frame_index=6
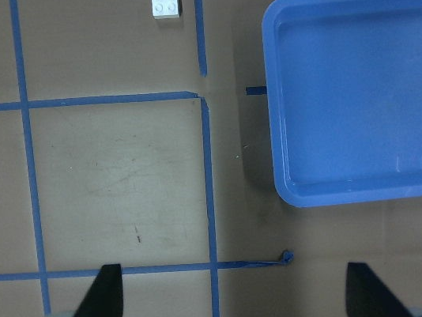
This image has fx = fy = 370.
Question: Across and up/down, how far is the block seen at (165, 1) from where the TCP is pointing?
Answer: Left by 2.7 inches, then up by 7.5 inches

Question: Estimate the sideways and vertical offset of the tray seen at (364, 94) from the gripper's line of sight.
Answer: Right by 7.6 inches, then up by 3.0 inches

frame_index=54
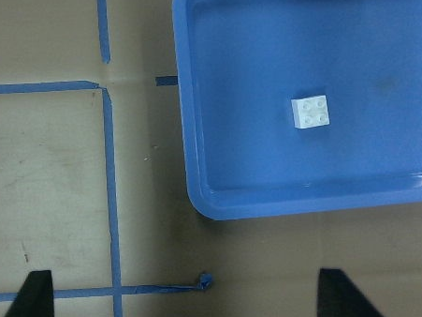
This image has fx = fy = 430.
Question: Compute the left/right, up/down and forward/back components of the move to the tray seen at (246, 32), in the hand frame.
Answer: Right by 3.5 inches, then up by 4.6 inches, then forward by 13.5 inches

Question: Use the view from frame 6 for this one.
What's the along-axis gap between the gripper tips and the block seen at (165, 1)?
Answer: 12.7 inches

